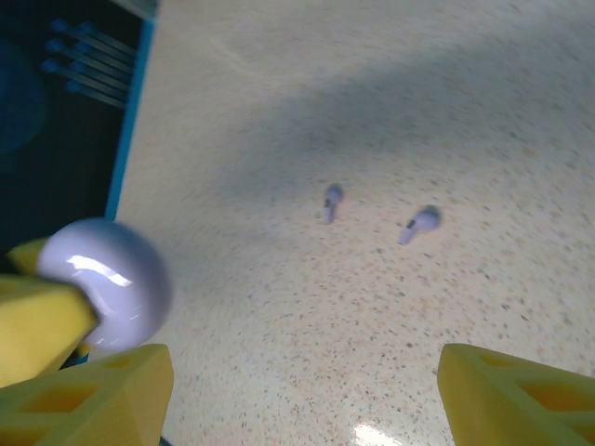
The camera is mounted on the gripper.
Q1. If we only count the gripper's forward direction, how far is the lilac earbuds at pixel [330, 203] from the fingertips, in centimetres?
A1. roughly 22.7 centimetres

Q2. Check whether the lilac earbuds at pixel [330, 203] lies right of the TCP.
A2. yes

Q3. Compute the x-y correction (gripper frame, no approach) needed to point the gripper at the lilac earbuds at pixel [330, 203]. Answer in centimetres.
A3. 2.5 centimetres to the right / 5.0 centimetres down

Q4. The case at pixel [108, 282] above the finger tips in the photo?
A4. yes

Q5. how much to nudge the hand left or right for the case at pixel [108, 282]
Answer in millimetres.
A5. 62 millimetres to the left

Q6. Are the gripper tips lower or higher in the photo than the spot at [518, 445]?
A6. higher

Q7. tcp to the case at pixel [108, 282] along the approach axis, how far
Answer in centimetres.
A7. roughly 2.8 centimetres

